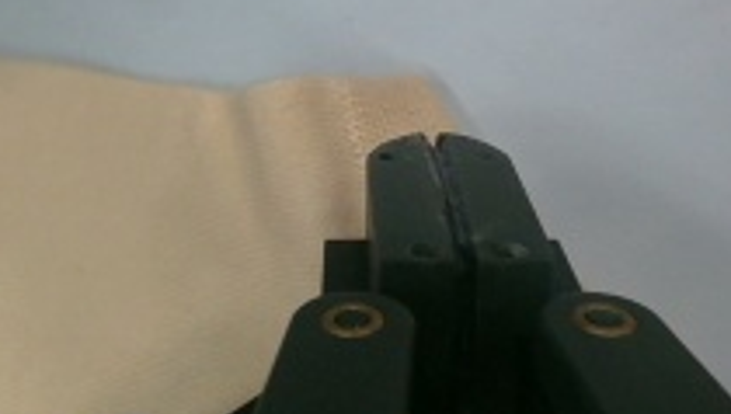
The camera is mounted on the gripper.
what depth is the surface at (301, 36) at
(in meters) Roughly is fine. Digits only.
0.14
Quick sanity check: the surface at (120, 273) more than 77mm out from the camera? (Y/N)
Y
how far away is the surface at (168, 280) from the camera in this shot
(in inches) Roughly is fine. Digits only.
5
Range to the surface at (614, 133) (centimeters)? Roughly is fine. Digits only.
12
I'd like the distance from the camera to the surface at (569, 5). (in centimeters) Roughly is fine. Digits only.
13
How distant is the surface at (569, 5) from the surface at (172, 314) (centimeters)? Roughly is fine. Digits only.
9
